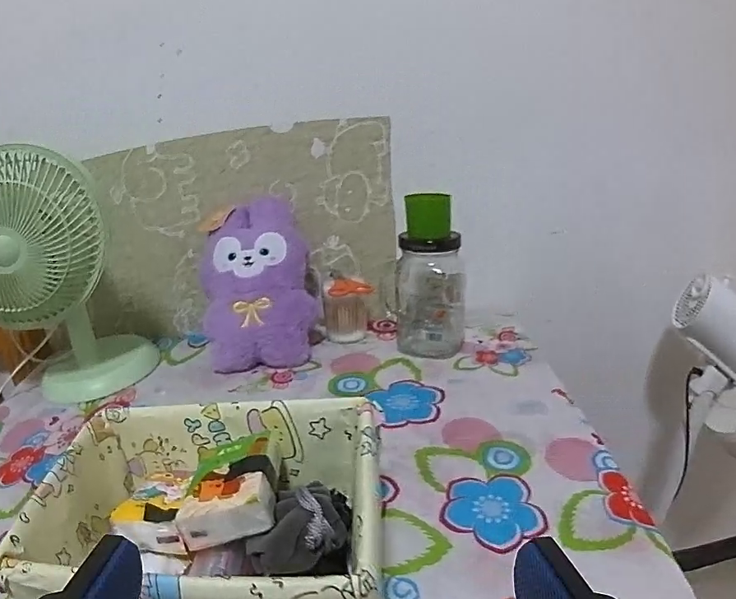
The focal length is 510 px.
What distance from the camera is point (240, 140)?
638 mm

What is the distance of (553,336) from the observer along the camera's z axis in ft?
2.44

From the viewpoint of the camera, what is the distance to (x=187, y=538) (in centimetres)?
23.8

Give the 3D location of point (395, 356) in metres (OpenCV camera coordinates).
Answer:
(0.033, 0.067, 0.594)

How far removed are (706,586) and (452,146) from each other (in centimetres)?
121.4

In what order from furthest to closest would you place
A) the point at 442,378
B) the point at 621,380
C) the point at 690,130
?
the point at 621,380 → the point at 690,130 → the point at 442,378

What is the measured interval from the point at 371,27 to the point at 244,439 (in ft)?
1.80

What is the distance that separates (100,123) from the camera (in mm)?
610

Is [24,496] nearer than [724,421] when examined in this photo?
Yes

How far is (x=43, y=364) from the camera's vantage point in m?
0.65

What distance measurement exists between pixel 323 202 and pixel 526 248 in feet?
0.95

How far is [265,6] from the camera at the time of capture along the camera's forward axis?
58.0 cm

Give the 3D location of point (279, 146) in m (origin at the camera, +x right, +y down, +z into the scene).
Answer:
(-0.112, -0.206, 0.644)

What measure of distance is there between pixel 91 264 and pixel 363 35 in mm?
435

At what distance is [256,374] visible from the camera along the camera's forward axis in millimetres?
573

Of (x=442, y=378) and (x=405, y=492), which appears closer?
(x=405, y=492)

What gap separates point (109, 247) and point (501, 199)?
55.5 cm

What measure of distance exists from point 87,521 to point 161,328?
0.47m

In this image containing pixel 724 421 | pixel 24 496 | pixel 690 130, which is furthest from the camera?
pixel 690 130

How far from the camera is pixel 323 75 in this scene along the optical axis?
0.62 m

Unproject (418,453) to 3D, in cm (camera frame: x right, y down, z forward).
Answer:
(4.4, 12.9, 41.2)

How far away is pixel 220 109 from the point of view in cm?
62.2

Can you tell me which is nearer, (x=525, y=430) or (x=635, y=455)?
(x=525, y=430)
